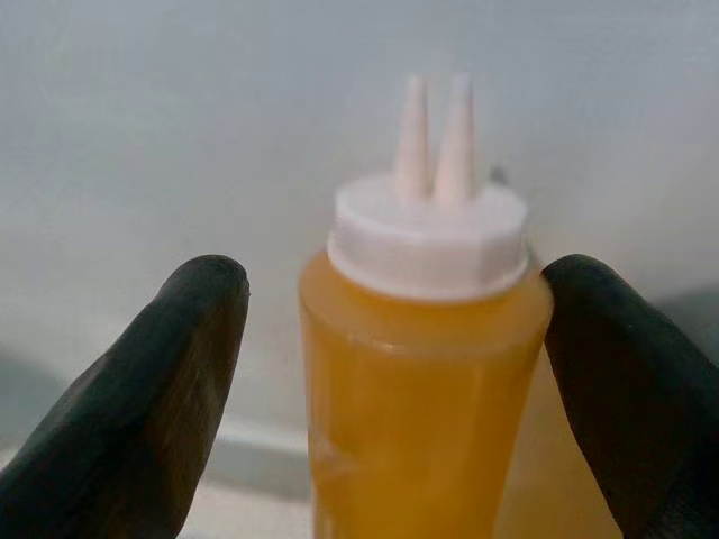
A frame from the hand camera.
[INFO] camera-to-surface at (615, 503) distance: 0.071 metres
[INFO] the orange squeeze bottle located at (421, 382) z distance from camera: 0.066 metres
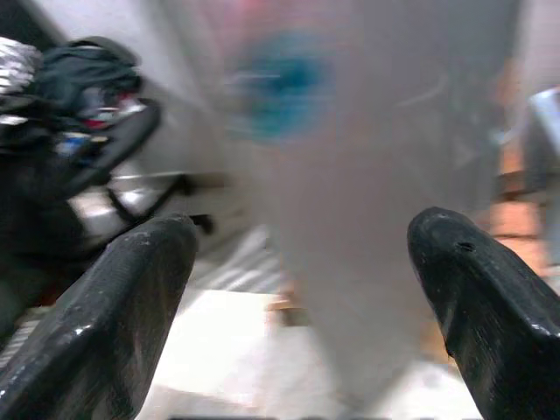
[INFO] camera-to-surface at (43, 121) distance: 0.860 metres
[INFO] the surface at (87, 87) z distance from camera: 0.954 metres
